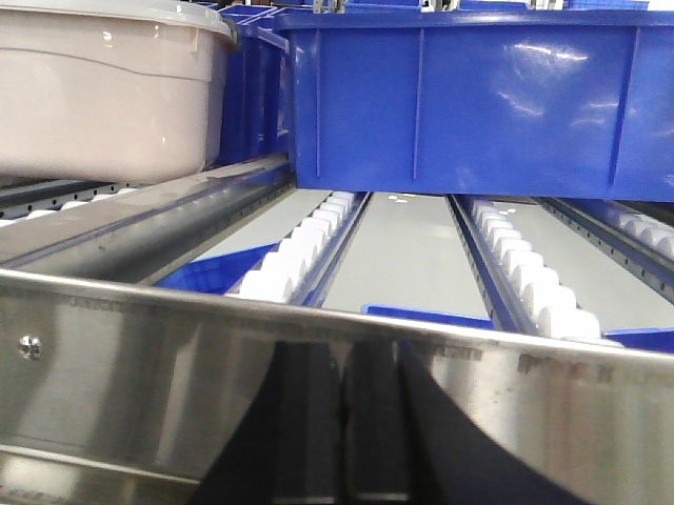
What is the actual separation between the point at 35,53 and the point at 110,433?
35.6cm

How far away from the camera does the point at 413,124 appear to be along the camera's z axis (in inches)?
20.34

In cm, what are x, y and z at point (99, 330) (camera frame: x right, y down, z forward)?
(-8.0, 3.2, 17.7)

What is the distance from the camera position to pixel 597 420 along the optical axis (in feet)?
0.518

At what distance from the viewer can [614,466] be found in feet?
0.520

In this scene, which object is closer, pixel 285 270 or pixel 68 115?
pixel 285 270

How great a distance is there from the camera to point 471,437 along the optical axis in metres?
0.077

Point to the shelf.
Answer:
[411,247]

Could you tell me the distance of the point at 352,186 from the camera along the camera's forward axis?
1.794ft

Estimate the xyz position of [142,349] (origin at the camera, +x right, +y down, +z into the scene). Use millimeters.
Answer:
(-65, 38, 175)

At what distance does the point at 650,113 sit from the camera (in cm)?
48.5

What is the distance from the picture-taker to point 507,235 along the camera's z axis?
1.352 ft

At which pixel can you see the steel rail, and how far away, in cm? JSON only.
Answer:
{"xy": [158, 368], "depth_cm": 17.6}

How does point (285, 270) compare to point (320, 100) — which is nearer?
point (285, 270)

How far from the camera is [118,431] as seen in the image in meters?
0.182

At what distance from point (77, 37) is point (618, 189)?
19.69 inches

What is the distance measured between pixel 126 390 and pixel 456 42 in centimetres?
42.7

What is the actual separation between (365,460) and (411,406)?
1.4cm

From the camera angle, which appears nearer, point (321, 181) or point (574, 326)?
point (574, 326)
